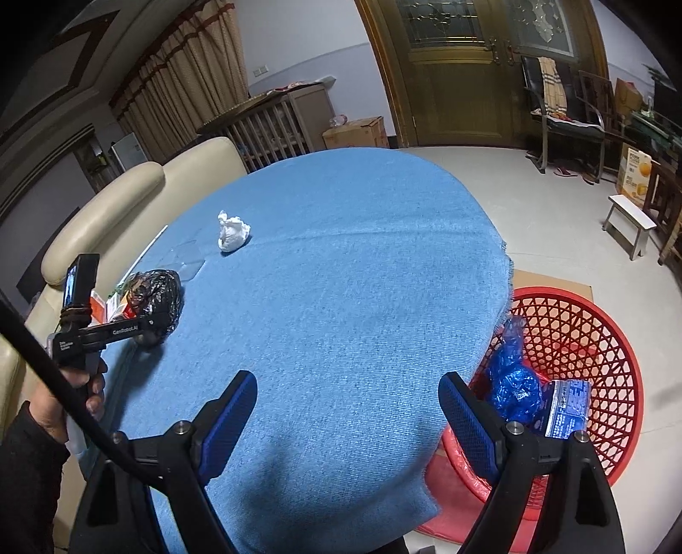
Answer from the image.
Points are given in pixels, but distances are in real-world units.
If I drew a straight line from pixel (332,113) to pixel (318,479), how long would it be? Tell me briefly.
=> 274.5 cm or so.
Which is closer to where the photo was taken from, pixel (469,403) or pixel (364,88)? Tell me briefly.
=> Pixel (469,403) is nearer the lens.
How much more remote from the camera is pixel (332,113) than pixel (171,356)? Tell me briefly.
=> My estimate is 181.8 cm.
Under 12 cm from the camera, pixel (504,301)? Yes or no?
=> No
